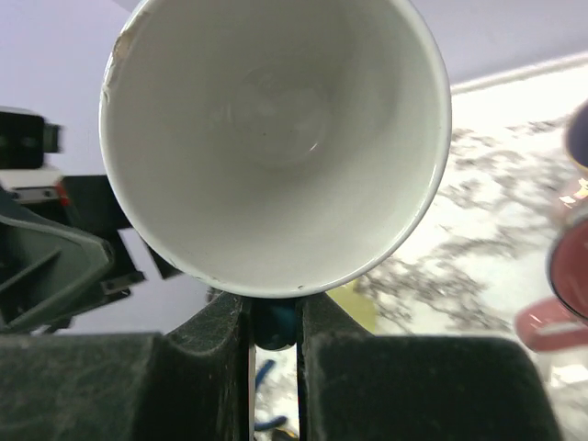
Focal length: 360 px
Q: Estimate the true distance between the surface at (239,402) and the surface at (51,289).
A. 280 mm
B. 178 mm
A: B.
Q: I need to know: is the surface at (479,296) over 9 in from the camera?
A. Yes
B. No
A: A.
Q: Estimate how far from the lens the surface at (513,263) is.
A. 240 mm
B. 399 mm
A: B.
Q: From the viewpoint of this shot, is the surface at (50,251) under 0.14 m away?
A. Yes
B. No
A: B.
